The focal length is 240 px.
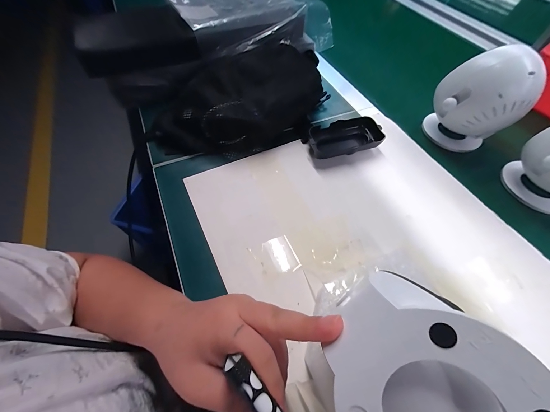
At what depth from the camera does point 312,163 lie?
1.150ft

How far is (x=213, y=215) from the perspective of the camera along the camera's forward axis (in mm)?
294

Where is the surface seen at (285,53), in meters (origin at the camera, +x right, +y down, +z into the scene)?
(0.015, -0.230, 0.356)

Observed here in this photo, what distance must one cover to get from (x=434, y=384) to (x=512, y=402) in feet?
0.094

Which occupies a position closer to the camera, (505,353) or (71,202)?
(505,353)

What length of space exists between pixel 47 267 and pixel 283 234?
229mm

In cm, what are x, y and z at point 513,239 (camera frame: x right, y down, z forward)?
(29.2, 4.2, 29.0)

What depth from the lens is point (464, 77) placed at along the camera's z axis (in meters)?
0.310

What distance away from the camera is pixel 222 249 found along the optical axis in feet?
0.890

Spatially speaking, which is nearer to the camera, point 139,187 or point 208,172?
point 208,172

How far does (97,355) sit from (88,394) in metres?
0.036

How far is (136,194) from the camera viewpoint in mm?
889

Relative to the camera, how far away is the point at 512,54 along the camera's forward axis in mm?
285

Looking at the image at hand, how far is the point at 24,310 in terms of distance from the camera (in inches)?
6.97

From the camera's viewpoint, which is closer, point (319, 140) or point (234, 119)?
point (234, 119)

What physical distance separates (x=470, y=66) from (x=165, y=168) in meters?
0.429

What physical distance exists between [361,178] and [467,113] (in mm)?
160

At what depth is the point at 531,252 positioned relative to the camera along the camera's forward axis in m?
0.281

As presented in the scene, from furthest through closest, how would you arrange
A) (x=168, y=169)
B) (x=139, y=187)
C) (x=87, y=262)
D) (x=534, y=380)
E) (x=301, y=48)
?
(x=139, y=187), (x=301, y=48), (x=168, y=169), (x=87, y=262), (x=534, y=380)

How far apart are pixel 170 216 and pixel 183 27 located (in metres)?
0.282

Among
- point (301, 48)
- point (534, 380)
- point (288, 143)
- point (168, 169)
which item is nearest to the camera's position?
point (534, 380)

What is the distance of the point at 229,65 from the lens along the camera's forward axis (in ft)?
1.108

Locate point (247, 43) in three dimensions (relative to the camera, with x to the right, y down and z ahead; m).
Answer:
(-0.045, -0.269, 0.389)
